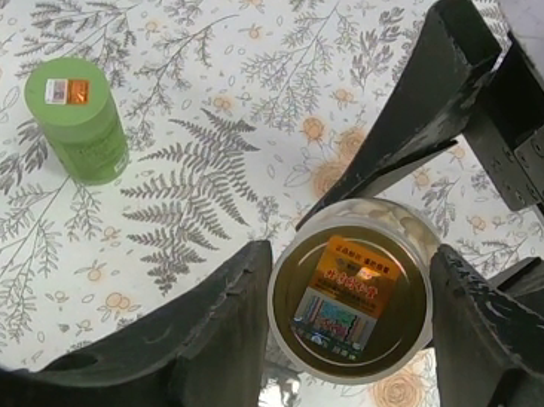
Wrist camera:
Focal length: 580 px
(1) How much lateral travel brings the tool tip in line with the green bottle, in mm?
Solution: 180 millimetres left
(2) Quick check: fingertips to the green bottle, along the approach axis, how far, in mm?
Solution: 192 millimetres
